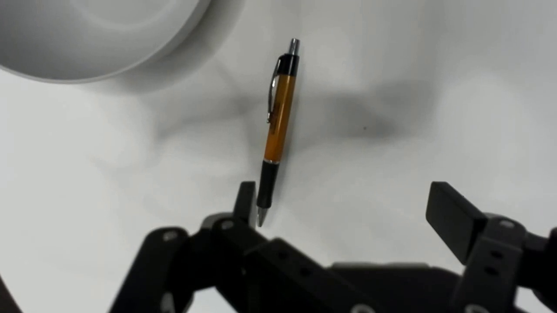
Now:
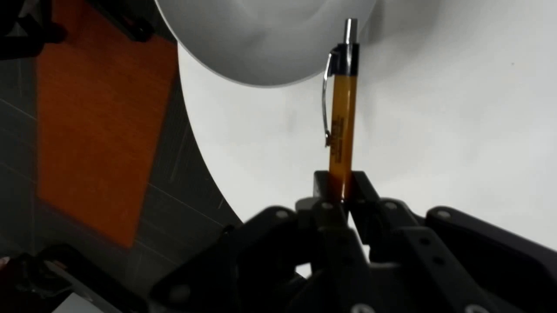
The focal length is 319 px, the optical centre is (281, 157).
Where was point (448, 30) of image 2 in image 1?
[303, 77]
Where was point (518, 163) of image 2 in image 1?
[367, 244]
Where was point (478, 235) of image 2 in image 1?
on the gripper
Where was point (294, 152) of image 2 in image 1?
[107, 198]
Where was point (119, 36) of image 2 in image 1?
out of view
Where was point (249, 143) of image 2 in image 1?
[43, 176]
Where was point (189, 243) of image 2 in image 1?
out of view
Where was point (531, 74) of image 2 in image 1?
[382, 142]
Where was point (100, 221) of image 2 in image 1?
out of view
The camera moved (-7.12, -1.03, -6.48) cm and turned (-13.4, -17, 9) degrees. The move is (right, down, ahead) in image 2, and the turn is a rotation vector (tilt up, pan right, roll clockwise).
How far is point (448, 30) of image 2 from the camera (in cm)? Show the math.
Same point in image 1: (303, 77)
Lens distortion: small
Without the rotation = (303, 77) rotated by (13.4, 17, -9) degrees = (388, -29)
Disparity in x = 388 − 448 = -60 px
Pixels from centre = 388 − 281 = 107 px
Depth = (focal length × move right − pixels from centre × move ahead) / disparity = (319 × (-7.12) − 107 × (-6.48)) / (-60) = (-2271.28 − (-693.36)) / (-60) = -1577.92 / (-60) = 26.3 cm
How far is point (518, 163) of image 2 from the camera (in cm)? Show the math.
Same point in image 1: (367, 244)
Lens distortion: small
Without the rotation = (367, 244) rotated by (13.4, 17, -9) degrees = (485, 150)
Disparity in x = 485 − 518 = -33 px
Pixels from centre = 485 − 281 = 204 px
Depth = (focal length × move right − pixels from centre × move ahead) / disparity = (319 × (-7.12) − 204 × (-6.48)) / (-33) = (-2271.28 − (-1321.92)) / (-33) = -949.36 / (-33) = 28.8 cm
